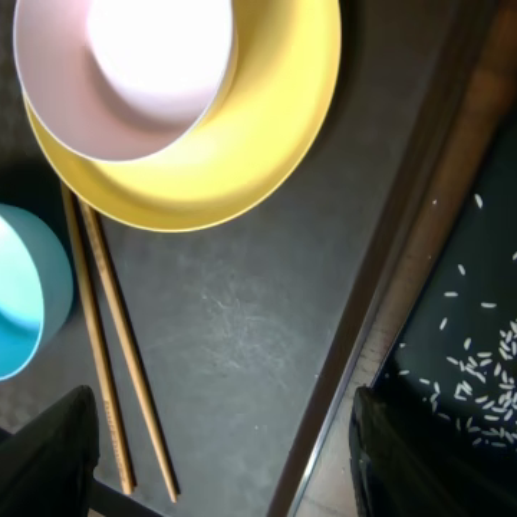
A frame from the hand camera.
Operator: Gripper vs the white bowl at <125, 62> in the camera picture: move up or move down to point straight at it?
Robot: up
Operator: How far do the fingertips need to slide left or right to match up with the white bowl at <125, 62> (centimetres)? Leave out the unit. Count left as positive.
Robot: 5.5
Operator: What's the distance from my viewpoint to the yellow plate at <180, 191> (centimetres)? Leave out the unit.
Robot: 27.3
